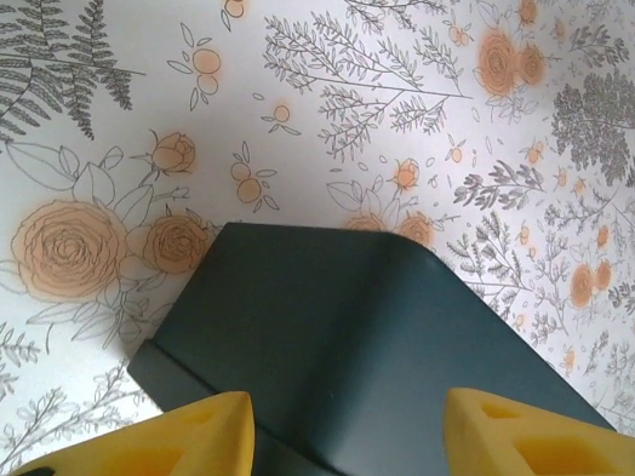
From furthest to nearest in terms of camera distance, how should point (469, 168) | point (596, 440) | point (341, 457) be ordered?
point (469, 168) > point (341, 457) > point (596, 440)

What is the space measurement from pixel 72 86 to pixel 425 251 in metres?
0.152

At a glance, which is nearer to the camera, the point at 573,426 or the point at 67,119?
the point at 573,426

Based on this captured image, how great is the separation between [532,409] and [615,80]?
45.5 centimetres

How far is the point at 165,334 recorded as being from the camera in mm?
196

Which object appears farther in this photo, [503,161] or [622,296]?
[622,296]

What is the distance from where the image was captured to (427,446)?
0.131 metres

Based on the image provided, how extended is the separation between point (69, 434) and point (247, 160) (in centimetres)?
14.0

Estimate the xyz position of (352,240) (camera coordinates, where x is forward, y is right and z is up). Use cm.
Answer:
(13.9, 1.0, -0.1)

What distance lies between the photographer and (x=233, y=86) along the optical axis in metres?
0.222

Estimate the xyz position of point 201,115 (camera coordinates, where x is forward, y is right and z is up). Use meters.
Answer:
(0.216, -0.052, 0.055)

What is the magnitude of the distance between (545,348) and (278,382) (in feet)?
1.113

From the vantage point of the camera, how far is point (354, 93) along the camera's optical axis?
261 millimetres

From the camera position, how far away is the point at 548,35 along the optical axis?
35.8 cm

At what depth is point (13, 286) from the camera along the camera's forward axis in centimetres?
18.2

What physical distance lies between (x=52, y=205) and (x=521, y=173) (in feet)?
1.012

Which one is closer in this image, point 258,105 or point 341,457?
point 341,457

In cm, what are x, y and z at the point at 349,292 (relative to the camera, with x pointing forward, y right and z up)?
(12.7, 0.9, -1.5)

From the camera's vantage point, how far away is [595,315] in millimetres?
435

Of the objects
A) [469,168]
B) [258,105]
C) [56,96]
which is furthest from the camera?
[469,168]

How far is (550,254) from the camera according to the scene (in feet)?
1.255

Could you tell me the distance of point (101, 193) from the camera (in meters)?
0.195

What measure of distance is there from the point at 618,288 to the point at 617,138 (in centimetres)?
14.9
